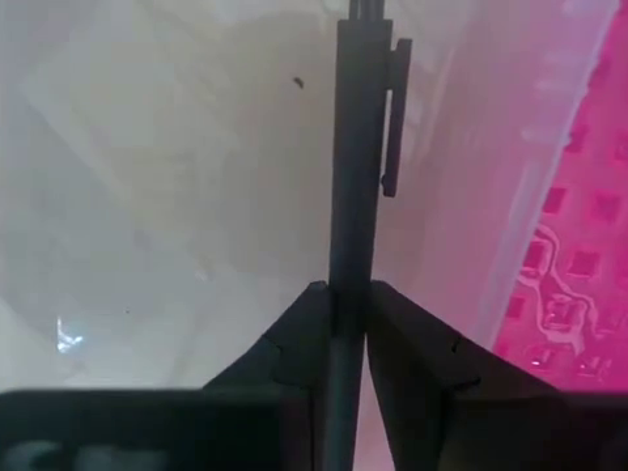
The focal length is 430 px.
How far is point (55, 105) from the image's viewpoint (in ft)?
0.310

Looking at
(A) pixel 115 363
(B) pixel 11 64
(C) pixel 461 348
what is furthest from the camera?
(A) pixel 115 363

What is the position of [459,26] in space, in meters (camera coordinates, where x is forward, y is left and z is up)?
(0.102, -0.035, 0.050)

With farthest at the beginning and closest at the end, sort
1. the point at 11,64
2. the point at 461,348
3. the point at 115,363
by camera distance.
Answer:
the point at 115,363 > the point at 11,64 > the point at 461,348

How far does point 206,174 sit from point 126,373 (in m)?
0.060

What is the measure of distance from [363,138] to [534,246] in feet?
0.224

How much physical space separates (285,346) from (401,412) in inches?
1.03

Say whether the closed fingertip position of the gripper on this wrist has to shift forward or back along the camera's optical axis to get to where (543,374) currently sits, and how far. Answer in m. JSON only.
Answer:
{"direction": "forward", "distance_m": 0.029}

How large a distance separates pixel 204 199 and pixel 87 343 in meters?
0.052

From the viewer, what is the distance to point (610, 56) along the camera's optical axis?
4.21 inches

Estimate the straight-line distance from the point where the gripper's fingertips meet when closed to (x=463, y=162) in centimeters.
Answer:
5.0

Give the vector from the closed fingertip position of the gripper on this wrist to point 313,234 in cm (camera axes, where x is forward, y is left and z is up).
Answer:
(0.0, 0.7, 1.8)

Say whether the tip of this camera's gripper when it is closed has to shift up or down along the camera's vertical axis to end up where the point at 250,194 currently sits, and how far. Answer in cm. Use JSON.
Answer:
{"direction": "up", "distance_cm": 2.8}

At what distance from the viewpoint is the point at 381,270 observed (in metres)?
0.120

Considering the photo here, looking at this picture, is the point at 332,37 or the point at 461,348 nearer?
the point at 461,348

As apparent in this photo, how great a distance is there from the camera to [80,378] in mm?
115

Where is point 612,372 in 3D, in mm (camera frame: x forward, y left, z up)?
(141, -97, -44)

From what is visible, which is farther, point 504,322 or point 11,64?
point 504,322

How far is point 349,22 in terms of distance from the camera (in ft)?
0.262

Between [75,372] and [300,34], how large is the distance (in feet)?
0.347

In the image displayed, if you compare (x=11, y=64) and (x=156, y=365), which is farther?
(x=156, y=365)

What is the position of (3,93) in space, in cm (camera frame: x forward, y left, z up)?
(9.2, 7.0, 3.2)

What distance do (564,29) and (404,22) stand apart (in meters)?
0.040

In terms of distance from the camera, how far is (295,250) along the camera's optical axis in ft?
0.362

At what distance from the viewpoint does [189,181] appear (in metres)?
0.103

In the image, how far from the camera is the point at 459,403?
55 millimetres

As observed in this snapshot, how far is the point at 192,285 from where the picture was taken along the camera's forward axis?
111 millimetres
